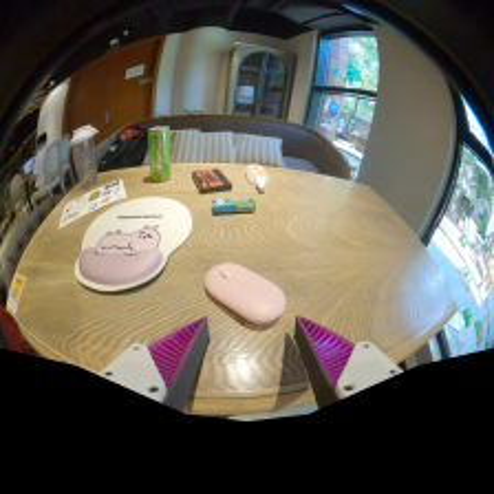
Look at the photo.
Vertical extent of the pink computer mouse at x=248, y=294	0.8in
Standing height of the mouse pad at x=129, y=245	0.8in
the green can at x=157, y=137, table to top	5.5in
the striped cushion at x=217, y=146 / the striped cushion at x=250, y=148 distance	8.5in
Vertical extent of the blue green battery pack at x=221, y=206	0.8in
